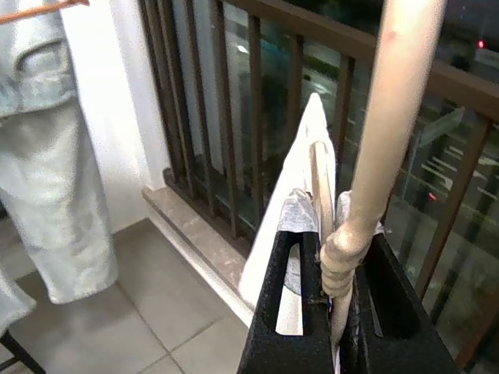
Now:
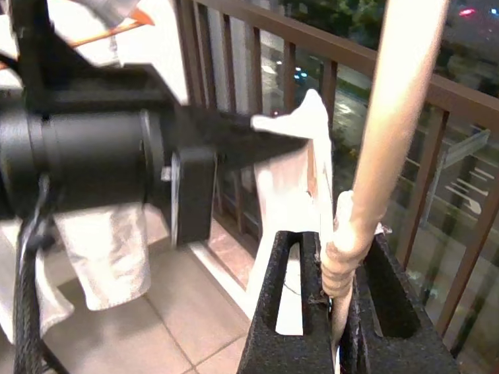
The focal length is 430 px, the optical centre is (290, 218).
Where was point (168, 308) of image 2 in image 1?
[141, 295]
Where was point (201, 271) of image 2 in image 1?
[174, 256]
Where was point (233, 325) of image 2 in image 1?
[208, 309]
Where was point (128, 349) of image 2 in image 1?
[100, 338]
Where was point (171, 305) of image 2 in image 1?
[144, 291]
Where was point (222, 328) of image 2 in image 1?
[197, 313]
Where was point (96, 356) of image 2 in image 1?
[66, 346]
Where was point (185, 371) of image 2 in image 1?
[160, 358]
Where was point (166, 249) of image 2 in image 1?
[135, 235]
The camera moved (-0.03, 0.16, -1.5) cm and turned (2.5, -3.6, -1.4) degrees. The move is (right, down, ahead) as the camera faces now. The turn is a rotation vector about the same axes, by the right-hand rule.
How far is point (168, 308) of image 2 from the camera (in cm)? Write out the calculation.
Match in image 1: (141, 295)
Lens distortion: small
Without the rotation = (141, 295) rotated by (-2.5, 3.6, 1.4) degrees = (168, 310)
Parallax in y = 310 - 308 = 2 px, too small to triangulate
Depth by eye ≈ 163.8 cm
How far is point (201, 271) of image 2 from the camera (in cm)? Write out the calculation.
Match in image 1: (174, 256)
Lens distortion: small
Without the rotation = (174, 256) rotated by (-2.5, 3.6, 1.4) degrees = (201, 272)
Parallax in y = 272 - 271 = 1 px, too small to triangulate
Depth by eye ≈ 174.5 cm
